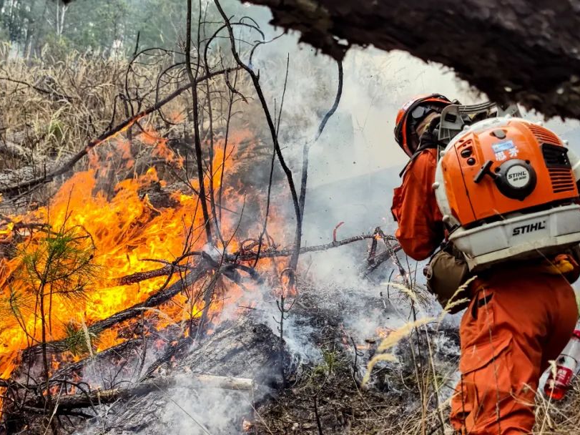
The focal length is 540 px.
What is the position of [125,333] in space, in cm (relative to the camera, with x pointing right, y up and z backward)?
(-124, -87, -405)

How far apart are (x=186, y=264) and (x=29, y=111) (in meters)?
6.08

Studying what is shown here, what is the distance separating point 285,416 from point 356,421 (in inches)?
17.1

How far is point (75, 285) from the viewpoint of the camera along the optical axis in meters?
3.56

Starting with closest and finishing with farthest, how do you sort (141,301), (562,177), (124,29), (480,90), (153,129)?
1. (480,90)
2. (562,177)
3. (141,301)
4. (153,129)
5. (124,29)

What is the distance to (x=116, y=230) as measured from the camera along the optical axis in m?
4.84

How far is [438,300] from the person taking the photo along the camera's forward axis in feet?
8.92

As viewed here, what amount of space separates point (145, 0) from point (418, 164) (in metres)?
26.1

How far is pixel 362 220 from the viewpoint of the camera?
6.17 m

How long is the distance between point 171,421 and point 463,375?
5.62ft

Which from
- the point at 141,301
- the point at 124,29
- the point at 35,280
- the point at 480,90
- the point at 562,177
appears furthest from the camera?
the point at 124,29

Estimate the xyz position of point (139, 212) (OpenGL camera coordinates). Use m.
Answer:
(-1.44, 0.05, -5.14)

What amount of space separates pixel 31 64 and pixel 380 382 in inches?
621

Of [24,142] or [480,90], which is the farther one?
[24,142]

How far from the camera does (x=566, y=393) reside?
3.28 m

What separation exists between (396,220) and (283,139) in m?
4.08

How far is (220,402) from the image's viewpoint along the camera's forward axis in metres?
3.27

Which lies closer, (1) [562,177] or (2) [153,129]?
(1) [562,177]

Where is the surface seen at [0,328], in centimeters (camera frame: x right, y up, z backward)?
(-203, -78, -374)

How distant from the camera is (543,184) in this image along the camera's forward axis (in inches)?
87.5

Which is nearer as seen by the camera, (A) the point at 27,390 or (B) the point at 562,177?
(B) the point at 562,177

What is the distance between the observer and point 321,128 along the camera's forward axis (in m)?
3.64

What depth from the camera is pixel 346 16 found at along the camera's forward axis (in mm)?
1160
